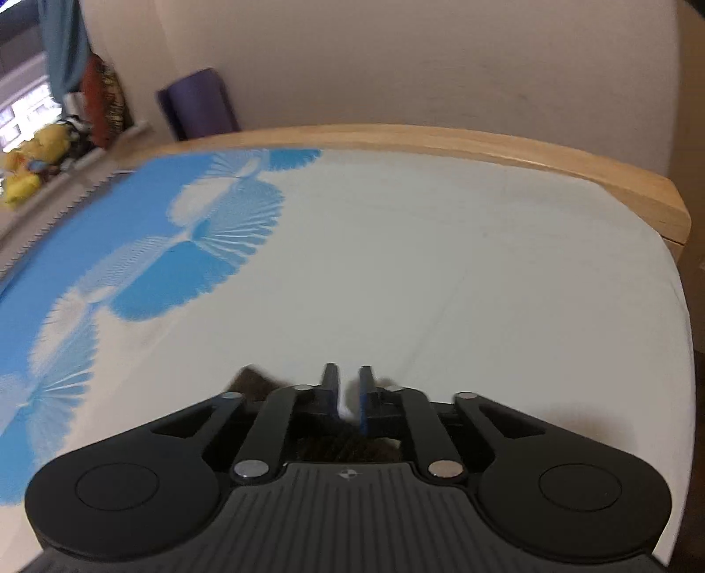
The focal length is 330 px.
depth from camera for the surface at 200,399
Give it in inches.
approx. 8.4 inches

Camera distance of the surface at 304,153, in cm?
approx. 45.9 centimetres

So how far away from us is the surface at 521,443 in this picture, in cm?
approx. 6.0 centimetres

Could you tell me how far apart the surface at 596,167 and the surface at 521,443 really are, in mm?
approx. 360 millimetres

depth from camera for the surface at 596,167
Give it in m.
approx. 0.270 metres

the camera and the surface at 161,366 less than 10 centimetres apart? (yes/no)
no

